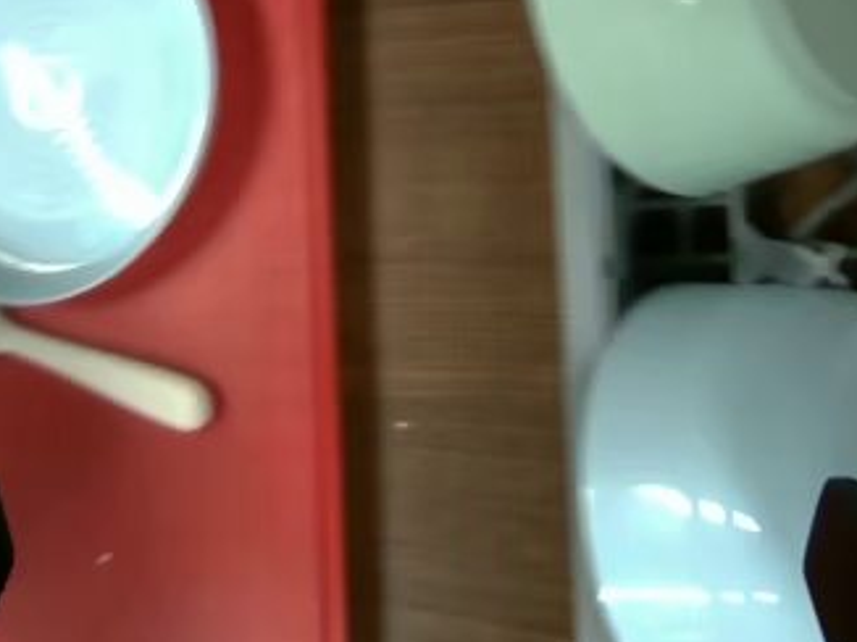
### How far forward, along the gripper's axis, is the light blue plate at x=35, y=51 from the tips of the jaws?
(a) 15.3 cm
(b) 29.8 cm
(b) 29.8 cm

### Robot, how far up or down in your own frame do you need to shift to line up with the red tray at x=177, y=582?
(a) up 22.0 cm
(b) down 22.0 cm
(b) down 22.0 cm

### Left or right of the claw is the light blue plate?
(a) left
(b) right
(a) left

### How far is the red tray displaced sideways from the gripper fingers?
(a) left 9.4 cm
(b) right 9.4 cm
(a) left 9.4 cm

